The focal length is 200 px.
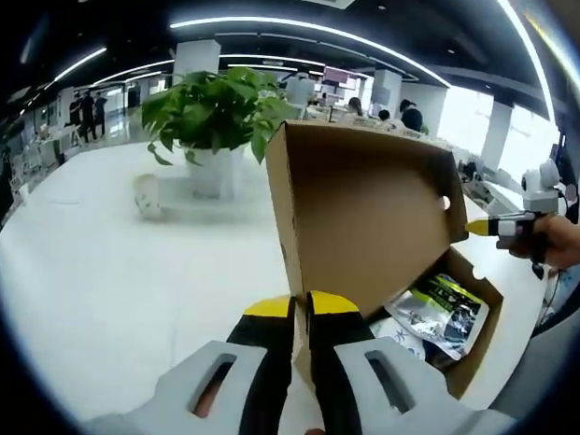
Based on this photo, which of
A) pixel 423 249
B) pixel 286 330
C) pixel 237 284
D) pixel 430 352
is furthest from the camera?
pixel 237 284

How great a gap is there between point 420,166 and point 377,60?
639.0 cm

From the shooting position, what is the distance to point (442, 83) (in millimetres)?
3587

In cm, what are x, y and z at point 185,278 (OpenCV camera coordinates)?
(-16.0, 9.5, 26.4)

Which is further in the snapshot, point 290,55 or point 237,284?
point 290,55

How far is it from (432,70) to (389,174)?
6398mm

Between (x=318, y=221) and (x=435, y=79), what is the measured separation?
694.3 centimetres

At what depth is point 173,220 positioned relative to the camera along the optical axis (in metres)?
0.366

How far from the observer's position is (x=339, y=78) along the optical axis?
2.719 metres

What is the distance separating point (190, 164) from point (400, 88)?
7.214 meters

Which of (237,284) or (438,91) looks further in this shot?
(438,91)

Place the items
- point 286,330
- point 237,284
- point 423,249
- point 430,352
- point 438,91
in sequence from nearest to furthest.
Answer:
point 286,330 → point 430,352 → point 423,249 → point 237,284 → point 438,91

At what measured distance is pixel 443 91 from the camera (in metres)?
3.673

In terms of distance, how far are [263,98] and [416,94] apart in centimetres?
694.1

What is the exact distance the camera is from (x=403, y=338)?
15.6cm

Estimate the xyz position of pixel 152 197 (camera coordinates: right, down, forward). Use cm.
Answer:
(-28.7, -3.8, 34.0)

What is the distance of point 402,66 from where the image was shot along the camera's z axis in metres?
3.911

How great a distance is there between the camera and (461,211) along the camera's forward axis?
0.746ft

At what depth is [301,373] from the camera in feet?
0.560

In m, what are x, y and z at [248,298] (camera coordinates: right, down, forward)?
(-0.058, 0.114, 0.259)

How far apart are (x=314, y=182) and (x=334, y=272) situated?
0.078 metres

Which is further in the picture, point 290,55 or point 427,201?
point 290,55

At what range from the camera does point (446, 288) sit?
222 mm
